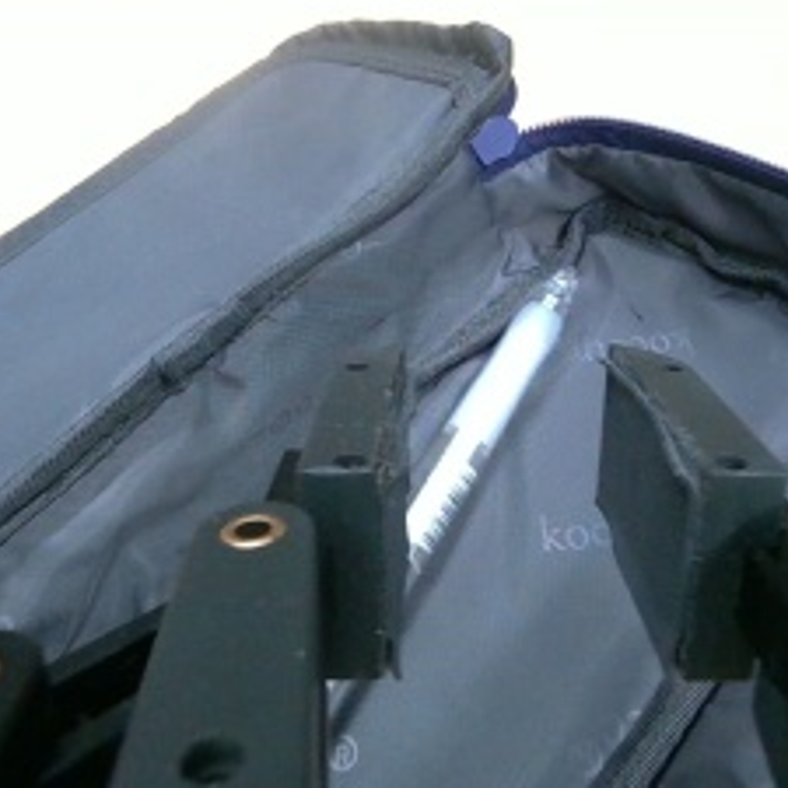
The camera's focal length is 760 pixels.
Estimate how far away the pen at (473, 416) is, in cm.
17.6
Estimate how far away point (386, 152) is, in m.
0.183
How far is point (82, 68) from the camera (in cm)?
26.1
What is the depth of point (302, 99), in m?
0.211
